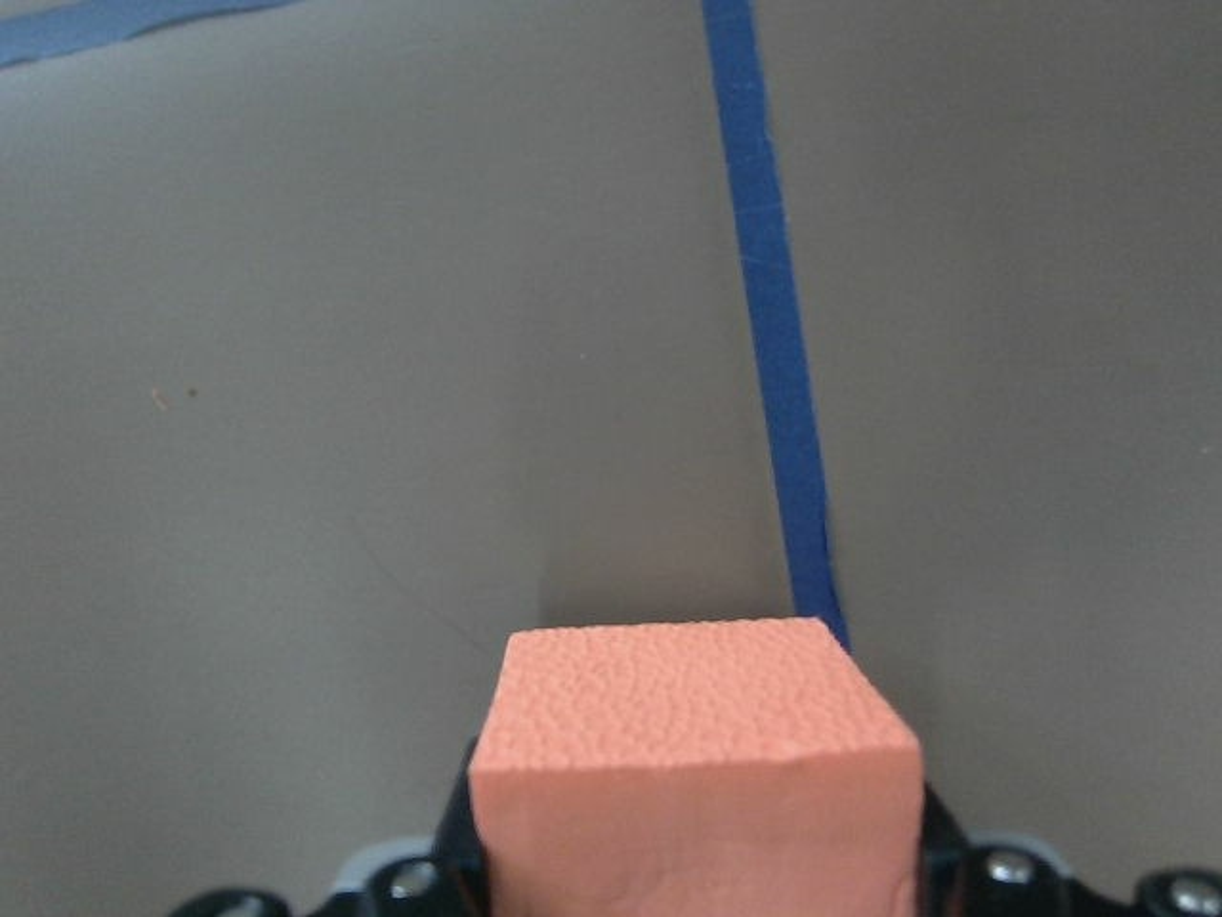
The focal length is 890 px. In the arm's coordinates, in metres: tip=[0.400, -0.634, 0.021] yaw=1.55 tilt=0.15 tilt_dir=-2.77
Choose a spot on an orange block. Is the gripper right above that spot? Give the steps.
Orange block: pixel (718, 768)
Spot straight below the gripper: (680, 780)
Error right in the picture ≈ 0.006 m
Error up in the picture ≈ 0.014 m
Picture right, in the arm's axes = (cos(yaw), sin(yaw)) = (cos(1.55), sin(1.55)) = (0.021, 1.000)
Picture up, in the arm's axes = (-sin(yaw), cos(yaw)) = (-1.000, 0.021)
Move = error right × picture right + error up × picture up = 0.006 × (0.021, 1.000) + 0.014 × (-1.000, 0.021) = (-0.014, 0.006) m
Target = tip + move = (0.400, -0.634) + (-0.014, 0.006) = (0.386, -0.628) m
Length of the move = √((-0.014)² + 0.006²) = 0.015 m
Lined up (within 0.02 m)? 0.015 < 0.02, so yes
